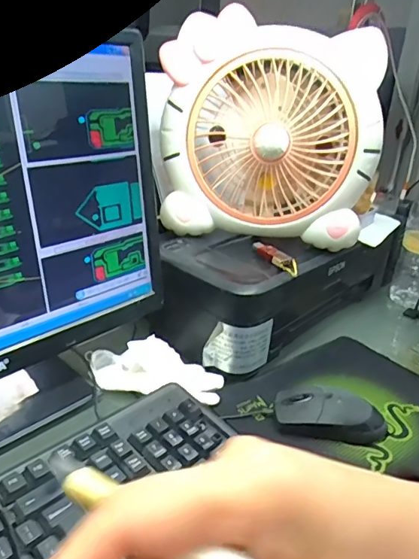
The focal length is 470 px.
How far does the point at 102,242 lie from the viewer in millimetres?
484

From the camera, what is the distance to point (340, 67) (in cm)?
54.8

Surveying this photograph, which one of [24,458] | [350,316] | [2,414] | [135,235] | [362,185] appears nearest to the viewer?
[24,458]

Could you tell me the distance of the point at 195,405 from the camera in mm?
447

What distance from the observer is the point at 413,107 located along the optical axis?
1.859 m

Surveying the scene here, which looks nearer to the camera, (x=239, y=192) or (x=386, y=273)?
(x=239, y=192)

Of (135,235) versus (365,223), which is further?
(365,223)

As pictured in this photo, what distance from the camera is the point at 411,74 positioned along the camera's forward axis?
71.83 inches

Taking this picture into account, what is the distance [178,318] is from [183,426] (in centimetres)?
16.9

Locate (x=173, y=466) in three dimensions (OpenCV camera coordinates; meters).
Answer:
(-0.030, 0.153, 0.384)

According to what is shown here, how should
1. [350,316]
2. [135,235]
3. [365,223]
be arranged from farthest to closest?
[350,316] → [365,223] → [135,235]

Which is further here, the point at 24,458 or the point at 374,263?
the point at 374,263

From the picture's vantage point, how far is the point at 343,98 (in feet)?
1.767

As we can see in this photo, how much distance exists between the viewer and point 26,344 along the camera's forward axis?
0.437m

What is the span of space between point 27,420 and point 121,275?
0.173 metres

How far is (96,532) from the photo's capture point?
12.8 cm

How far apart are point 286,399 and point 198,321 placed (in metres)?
0.132

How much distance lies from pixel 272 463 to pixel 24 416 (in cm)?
39.1

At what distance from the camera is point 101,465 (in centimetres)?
37.1

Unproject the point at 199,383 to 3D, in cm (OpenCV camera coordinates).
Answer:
(-1.1, 11.5, 52.1)

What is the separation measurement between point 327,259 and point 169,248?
0.204 m

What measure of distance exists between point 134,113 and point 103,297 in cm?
19.4

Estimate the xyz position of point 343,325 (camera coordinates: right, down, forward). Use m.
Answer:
(0.230, 0.079, 0.804)
